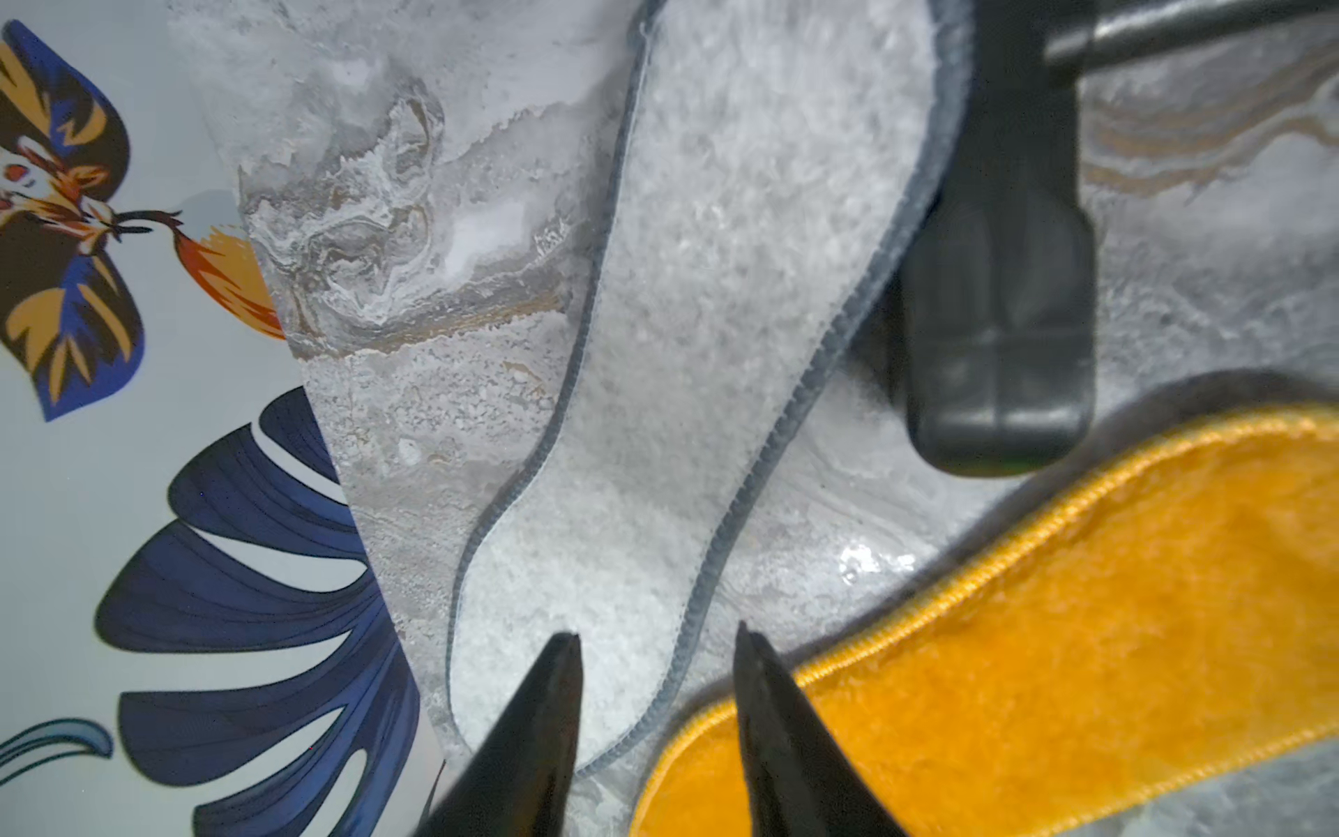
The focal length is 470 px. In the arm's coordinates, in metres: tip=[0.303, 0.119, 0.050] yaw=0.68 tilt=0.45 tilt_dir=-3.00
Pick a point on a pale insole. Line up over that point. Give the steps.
Pale insole: at (725, 289)
Spot straight below the gripper: (716, 551)
Gap right in the image ≈ 0.002 m
Gap up in the image ≈ 0.068 m
Image right, in the arm's axes = (cos(yaw), sin(yaw)) = (cos(0.68), sin(0.68)) = (0.778, 0.629)
Image up, in the arm's axes = (-sin(yaw), cos(yaw)) = (-0.629, 0.778)
Move = gap right × image right + gap up × image up = 0.002 × (0.778, 0.629) + 0.068 × (-0.629, 0.778) = (-0.041, 0.054) m
New position = tip + move = (0.303, 0.119) + (-0.041, 0.054) = (0.262, 0.173) m
Length of the move = √((-0.041)² + 0.054²) = 0.068 m
Lined up before the move (within 0.02 m)? 0.068 ≥ 0.02, so no
